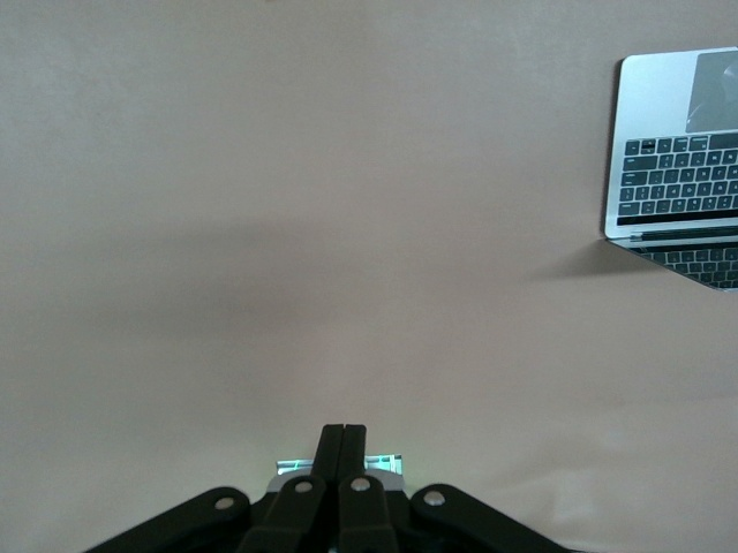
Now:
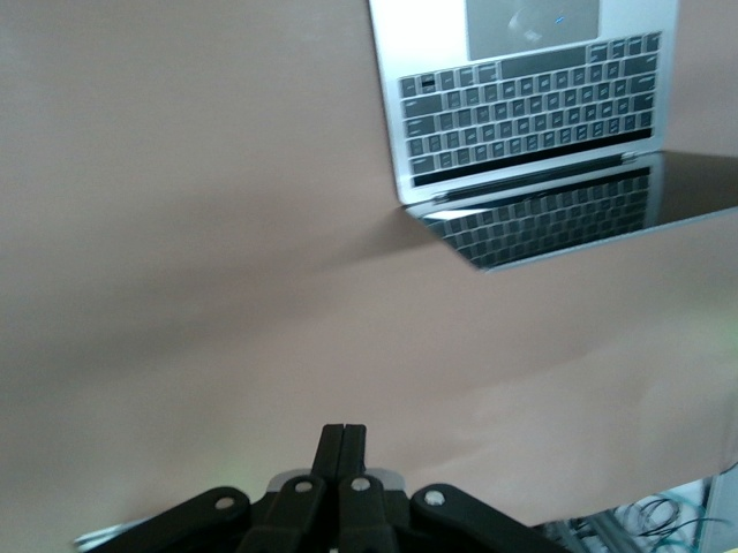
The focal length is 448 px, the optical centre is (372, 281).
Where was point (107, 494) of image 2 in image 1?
[312, 432]
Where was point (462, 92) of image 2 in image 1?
[675, 156]
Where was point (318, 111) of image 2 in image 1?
[557, 157]
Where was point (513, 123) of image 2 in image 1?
[712, 185]
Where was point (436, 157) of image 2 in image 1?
[641, 204]
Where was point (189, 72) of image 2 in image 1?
[472, 119]
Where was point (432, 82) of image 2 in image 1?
[653, 146]
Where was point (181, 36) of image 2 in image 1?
[474, 94]
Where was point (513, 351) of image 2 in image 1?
[668, 379]
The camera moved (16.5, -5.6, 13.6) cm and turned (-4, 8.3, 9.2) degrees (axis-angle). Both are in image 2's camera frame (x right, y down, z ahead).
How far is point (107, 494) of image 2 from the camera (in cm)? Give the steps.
In image 1: (312, 432)
Lens distortion: small
Without the rotation = (312, 432) rotated by (4, -8.3, -9.2) degrees = (269, 414)
Shift in x = 269 - 107 = 162 px
Pixels from centre = 269 - 372 = -103 px
Depth = (focal length * move right - pixels from centre * move ahead) / shift = (448 * 16.5 - (-103) * 13.6) / 162 = (7392 - (-1400.8)) / 162 = 8792.8 / 162 = 54.3 cm
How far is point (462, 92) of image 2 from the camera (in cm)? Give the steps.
In image 1: (675, 156)
Lens distortion: small
Without the rotation = (675, 156) rotated by (4, -8.3, -9.2) degrees = (570, 93)
Shift in x = 570 - 462 = 108 px
Pixels from centre = 570 - 372 = 198 px
Depth = (focal length * move right - pixels from centre * move ahead) / shift = (448 * 16.5 - 198 * 13.6) / 108 = (7392 - 2692.8) / 108 = 4699.2 / 108 = 43.5 cm
